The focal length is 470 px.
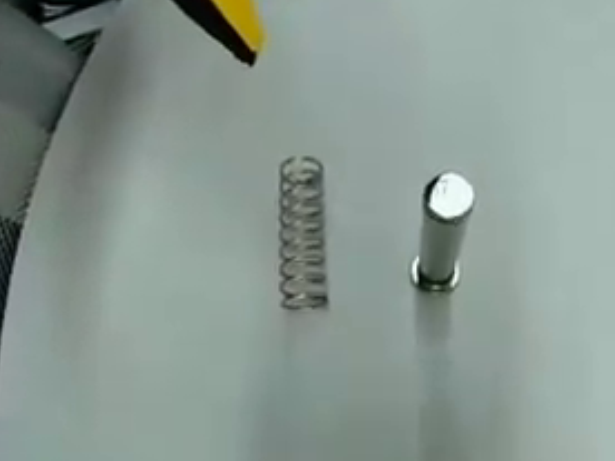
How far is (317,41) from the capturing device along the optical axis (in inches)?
8.36

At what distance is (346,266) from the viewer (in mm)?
163

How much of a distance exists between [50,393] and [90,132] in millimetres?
124

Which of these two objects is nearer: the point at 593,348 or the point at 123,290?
the point at 593,348

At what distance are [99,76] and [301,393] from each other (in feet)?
0.676

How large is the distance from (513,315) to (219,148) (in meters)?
0.133

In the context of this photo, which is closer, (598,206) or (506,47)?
(598,206)

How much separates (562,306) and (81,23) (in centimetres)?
32.6

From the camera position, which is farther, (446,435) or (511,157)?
(511,157)

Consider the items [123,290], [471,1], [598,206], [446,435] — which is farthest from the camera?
[471,1]

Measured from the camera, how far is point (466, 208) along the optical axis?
0.101 meters

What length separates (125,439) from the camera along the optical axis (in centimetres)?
15.5

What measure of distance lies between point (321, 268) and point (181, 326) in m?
0.056

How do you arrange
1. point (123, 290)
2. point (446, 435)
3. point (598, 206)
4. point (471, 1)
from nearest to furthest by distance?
point (446, 435) < point (598, 206) < point (123, 290) < point (471, 1)

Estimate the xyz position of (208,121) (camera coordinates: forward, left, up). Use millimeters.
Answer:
(204, 45, 49)

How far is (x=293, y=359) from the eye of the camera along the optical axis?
0.154 meters

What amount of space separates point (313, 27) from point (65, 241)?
5.85 inches

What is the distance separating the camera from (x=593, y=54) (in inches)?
7.27

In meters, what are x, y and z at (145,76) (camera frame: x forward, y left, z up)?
(0.229, 0.087, 0.081)

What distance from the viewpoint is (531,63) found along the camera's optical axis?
0.613 feet

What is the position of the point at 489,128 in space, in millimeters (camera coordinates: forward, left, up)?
(176, -69, 43)

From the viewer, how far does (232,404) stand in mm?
152

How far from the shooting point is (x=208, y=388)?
0.156 meters
